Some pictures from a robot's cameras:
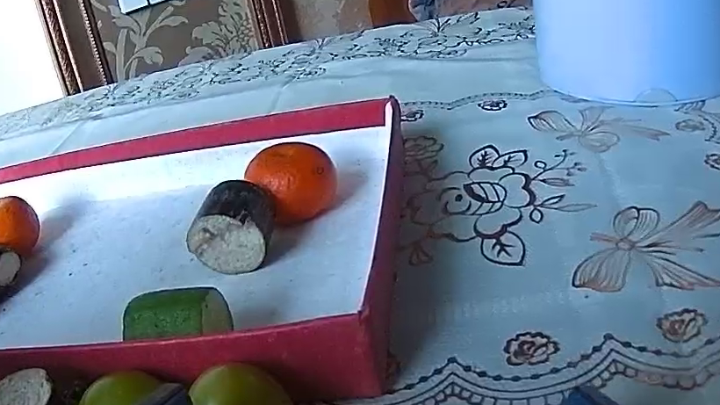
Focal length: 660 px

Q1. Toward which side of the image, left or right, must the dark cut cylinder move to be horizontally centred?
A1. Right.

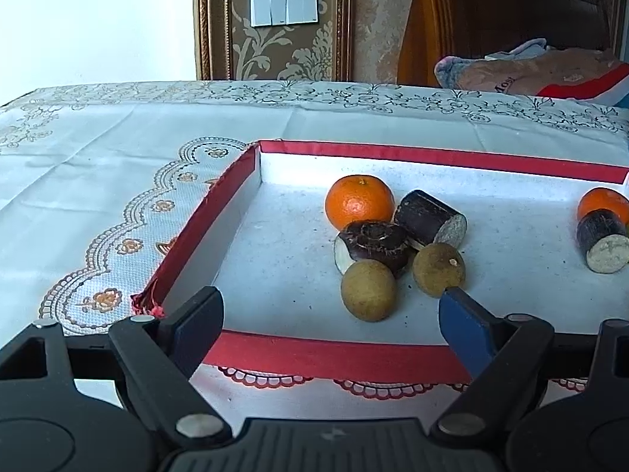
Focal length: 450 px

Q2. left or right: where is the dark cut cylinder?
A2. Right.

